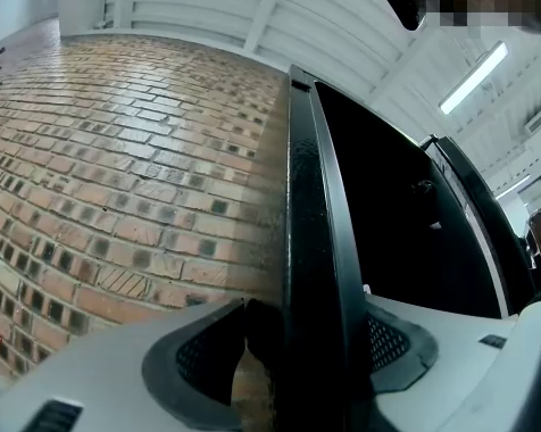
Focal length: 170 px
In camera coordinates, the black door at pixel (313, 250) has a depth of 8.2 cm.
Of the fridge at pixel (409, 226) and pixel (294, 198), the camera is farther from the fridge at pixel (409, 226).
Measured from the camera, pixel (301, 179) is 10.0 cm away.
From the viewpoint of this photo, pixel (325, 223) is 9.1 cm away.
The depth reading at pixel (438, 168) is 25.3 cm.
